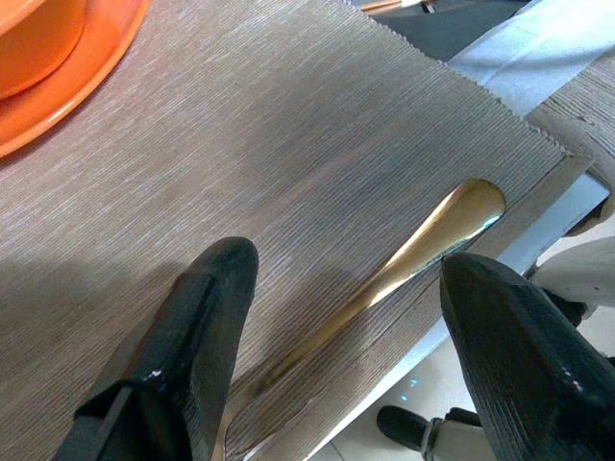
The camera depth at the gold-toned metal spoon at x=404, y=260 is 13.4 centimetres.
The camera depth at the spot at x=129, y=311 is 13.0 centimetres.
The camera depth at the spot at x=302, y=280 is 13.3 centimetres.
The camera depth at the spot at x=246, y=110 is 16.7 centimetres.
